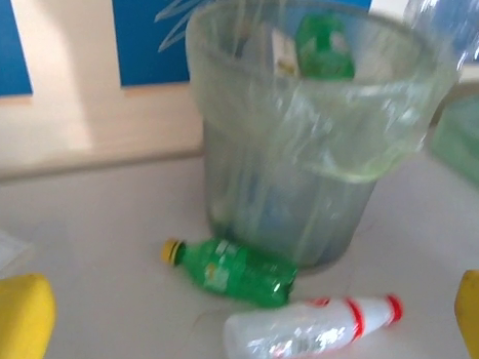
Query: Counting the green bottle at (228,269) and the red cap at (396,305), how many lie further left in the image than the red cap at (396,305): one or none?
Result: one
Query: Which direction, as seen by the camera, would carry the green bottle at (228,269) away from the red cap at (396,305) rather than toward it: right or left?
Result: left
